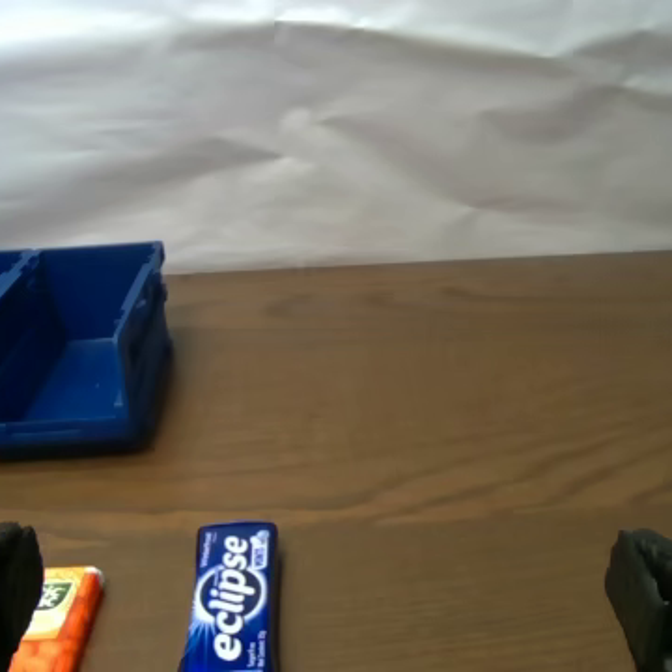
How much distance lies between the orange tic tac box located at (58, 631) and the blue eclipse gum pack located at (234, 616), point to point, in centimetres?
Close to 7.7 centimetres.
